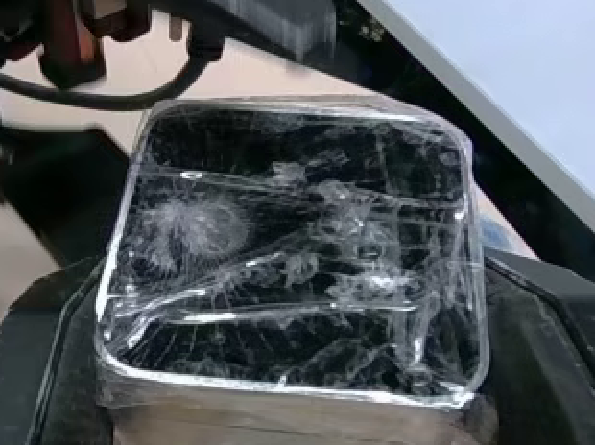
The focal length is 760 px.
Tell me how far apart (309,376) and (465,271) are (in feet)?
0.068

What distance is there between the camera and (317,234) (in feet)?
0.281

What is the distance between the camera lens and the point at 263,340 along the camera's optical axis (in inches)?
3.04

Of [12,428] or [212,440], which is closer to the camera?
[12,428]

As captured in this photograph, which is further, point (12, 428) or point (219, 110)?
point (219, 110)

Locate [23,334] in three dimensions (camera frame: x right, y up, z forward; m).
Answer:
(-0.027, -0.011, 0.072)

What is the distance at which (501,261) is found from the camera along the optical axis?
0.089 meters

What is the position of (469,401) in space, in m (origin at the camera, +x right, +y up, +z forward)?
(0.016, -0.017, 0.074)

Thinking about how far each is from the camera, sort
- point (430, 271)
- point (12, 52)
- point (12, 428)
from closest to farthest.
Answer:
1. point (12, 428)
2. point (430, 271)
3. point (12, 52)

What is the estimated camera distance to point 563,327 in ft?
0.246

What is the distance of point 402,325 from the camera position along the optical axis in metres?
0.078

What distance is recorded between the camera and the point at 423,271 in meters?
0.082

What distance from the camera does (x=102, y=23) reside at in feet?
0.473

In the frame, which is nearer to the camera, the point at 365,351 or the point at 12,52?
the point at 365,351

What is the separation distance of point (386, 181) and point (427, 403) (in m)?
0.028

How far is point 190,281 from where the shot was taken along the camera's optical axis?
8.1 cm

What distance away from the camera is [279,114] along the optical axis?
96 millimetres

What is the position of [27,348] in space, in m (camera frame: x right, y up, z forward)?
(-0.026, -0.012, 0.070)

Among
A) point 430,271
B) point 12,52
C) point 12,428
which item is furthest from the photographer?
point 12,52

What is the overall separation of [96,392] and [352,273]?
0.030 meters

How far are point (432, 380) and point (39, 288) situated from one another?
0.042 m

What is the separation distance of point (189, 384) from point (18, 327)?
0.70 inches
